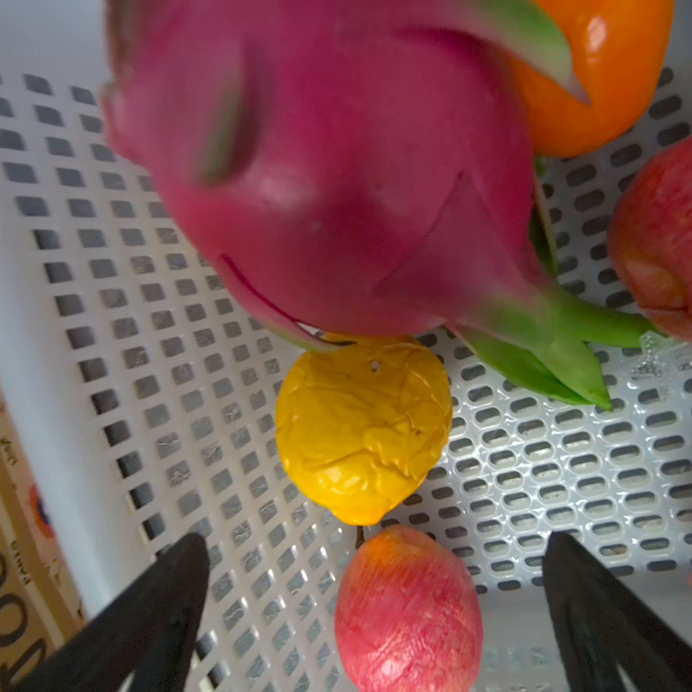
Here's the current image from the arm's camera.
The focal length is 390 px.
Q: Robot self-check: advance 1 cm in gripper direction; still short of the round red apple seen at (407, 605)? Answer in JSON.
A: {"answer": true}
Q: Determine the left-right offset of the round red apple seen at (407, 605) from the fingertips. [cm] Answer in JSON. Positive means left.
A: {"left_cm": -1.3}
